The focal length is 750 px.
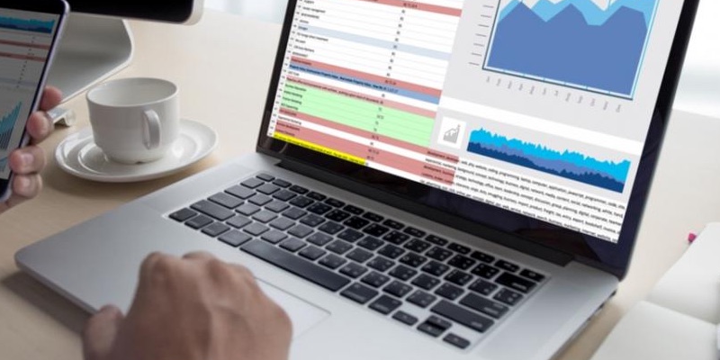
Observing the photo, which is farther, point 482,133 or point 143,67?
point 143,67

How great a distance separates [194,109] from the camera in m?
0.99

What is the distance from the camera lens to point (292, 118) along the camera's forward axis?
0.78 m

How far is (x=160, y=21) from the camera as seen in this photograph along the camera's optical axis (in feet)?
2.72

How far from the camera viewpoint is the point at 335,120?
749 millimetres

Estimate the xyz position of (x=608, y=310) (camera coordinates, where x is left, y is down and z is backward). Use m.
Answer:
(-0.20, 0.11, -0.61)

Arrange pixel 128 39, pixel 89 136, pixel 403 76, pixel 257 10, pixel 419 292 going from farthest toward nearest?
pixel 257 10, pixel 128 39, pixel 89 136, pixel 403 76, pixel 419 292

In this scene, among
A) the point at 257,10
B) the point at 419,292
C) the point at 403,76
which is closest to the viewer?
the point at 419,292

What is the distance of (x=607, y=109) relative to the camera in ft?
2.00

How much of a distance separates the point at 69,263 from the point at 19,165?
95 mm

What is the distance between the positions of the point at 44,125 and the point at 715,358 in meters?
0.56

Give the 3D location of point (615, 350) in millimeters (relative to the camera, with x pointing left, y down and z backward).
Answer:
(-182, 122, -537)

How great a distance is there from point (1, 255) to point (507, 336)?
44 cm

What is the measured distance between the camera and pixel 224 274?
50 centimetres

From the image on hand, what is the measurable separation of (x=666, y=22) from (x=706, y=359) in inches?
10.1

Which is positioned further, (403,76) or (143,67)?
(143,67)

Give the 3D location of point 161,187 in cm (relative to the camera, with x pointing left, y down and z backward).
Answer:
(21, 1, -79)

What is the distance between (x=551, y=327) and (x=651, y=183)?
148 mm

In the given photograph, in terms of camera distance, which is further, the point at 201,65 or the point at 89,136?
the point at 201,65

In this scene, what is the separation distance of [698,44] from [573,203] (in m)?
1.45

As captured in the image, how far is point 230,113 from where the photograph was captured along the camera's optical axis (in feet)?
3.24

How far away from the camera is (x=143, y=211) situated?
704mm

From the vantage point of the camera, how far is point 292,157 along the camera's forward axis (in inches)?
30.6
